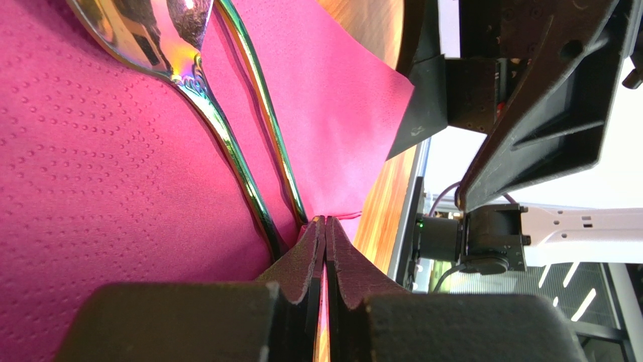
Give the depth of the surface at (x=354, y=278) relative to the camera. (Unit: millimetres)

~80 mm

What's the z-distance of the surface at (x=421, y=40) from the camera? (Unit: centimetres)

~20.2 cm

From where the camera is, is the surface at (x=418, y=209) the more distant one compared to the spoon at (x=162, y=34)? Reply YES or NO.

YES

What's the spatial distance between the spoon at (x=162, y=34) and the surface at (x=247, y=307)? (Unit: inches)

~2.4 in

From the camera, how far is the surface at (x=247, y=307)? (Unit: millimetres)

~32 mm

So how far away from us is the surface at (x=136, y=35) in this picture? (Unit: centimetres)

~6.1 cm

